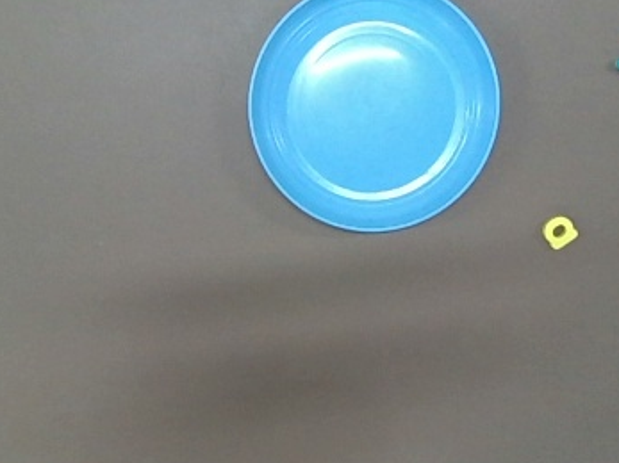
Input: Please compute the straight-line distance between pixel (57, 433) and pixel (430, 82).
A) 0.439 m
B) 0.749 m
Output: A
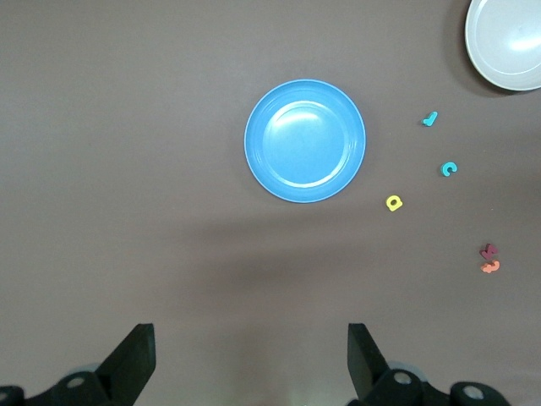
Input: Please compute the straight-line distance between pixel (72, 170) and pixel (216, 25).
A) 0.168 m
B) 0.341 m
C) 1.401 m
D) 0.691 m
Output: B
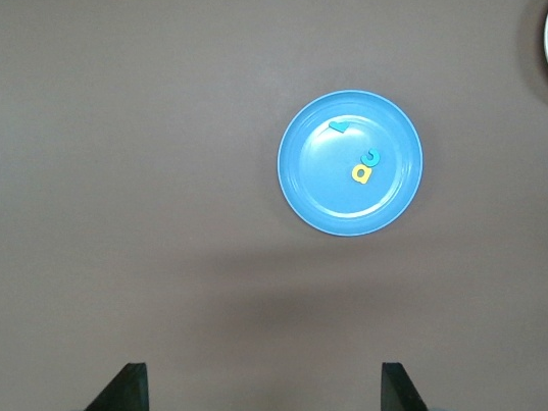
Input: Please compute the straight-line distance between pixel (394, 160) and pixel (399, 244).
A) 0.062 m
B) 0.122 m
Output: B
